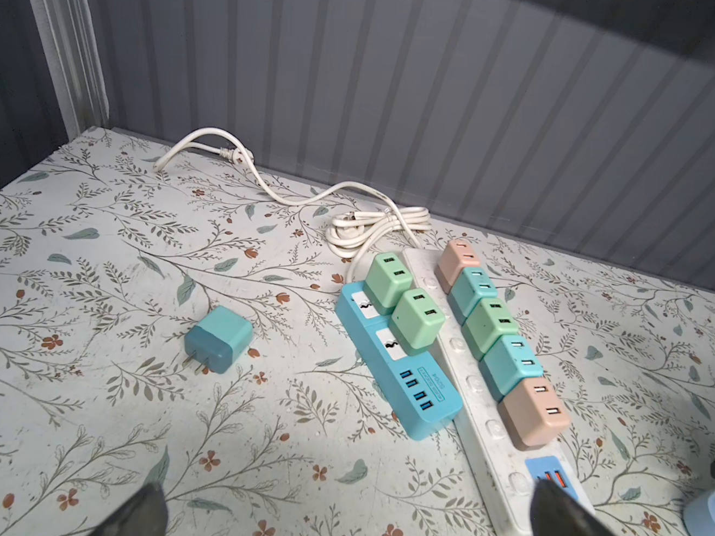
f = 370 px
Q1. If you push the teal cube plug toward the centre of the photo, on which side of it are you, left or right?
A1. left

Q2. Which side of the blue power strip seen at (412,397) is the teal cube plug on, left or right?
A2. left

